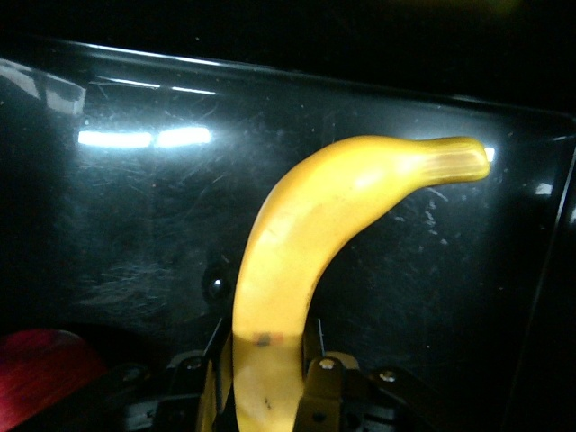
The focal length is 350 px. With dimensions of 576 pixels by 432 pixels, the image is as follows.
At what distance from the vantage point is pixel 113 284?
0.18 meters

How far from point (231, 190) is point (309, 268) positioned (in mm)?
60

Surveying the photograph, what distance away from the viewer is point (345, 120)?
0.16 meters

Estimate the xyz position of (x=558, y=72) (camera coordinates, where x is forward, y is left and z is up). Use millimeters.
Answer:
(119, -92, 51)

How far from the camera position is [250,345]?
0.14 metres

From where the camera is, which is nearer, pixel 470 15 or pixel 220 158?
pixel 470 15

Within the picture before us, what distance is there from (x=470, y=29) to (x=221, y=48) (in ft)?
0.32

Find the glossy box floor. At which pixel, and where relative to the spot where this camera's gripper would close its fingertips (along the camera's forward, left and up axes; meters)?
[135,225], offset (0.012, 0.068, 0.059)

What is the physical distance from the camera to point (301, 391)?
13.8 cm

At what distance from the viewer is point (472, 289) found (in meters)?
0.16

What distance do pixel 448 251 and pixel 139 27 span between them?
167 mm

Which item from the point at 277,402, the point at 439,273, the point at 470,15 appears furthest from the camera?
the point at 439,273

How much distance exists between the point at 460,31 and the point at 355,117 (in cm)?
6.1

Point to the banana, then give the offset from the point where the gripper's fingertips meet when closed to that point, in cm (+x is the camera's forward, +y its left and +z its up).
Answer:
(306, 234), offset (-3.3, -1.6, 5.7)

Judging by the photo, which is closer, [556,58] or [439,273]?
[556,58]

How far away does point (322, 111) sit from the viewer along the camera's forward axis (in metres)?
0.16

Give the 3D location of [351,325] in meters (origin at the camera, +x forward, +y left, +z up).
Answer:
(0.171, -0.030, -0.052)

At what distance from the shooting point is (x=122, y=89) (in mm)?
169

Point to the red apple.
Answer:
[40, 373]

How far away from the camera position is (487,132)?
0.16 meters
